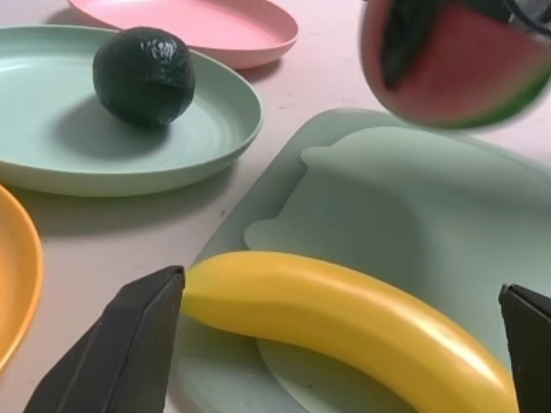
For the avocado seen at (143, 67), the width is 5.5 cm.
